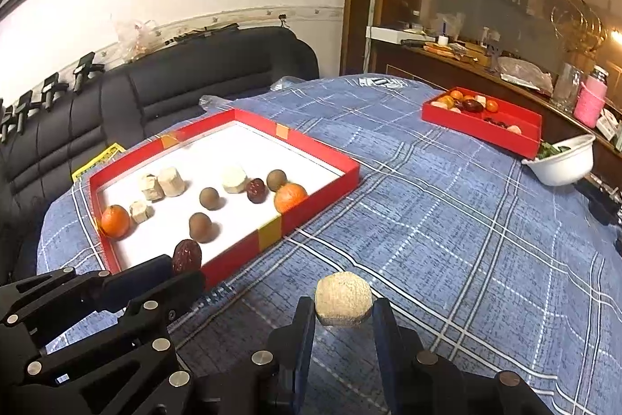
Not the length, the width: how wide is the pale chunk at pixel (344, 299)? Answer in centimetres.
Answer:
2.6 cm
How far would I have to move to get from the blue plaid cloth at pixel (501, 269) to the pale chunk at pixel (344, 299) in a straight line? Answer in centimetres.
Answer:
19.8 cm
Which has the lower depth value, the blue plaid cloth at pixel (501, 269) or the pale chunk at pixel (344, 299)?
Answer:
the pale chunk
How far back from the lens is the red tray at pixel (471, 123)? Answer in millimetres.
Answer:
425 mm
